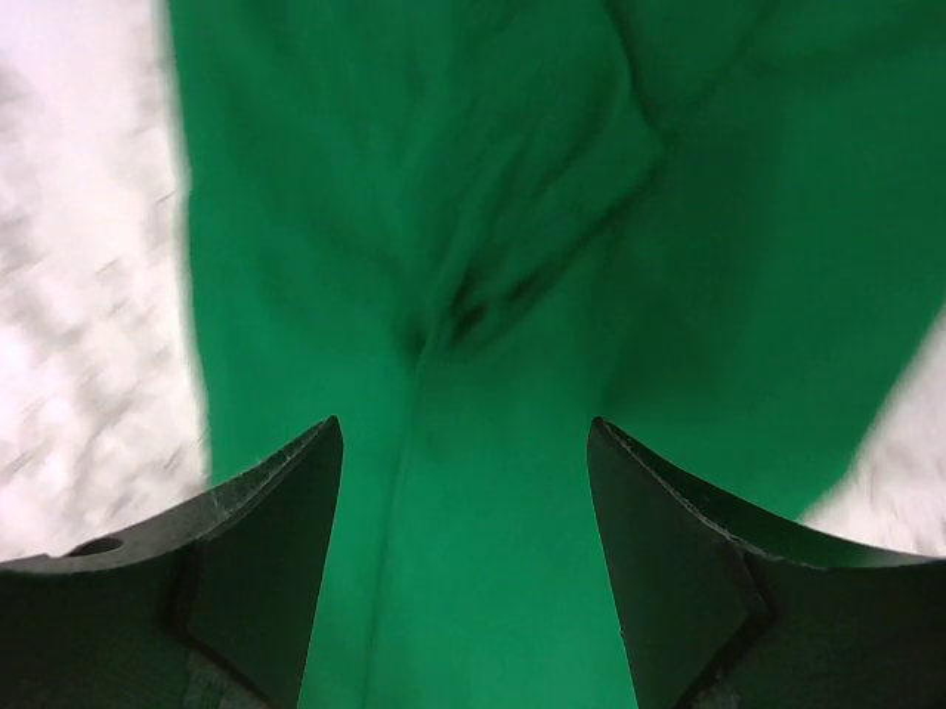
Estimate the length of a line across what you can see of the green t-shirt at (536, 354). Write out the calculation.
Actual size ≈ 21.3 cm
Opposite edges: (200, 354), (911, 354)
Apparent size = 911 − 200 = 711 px
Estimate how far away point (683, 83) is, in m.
0.131
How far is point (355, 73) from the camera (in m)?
0.144
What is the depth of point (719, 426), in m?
0.165
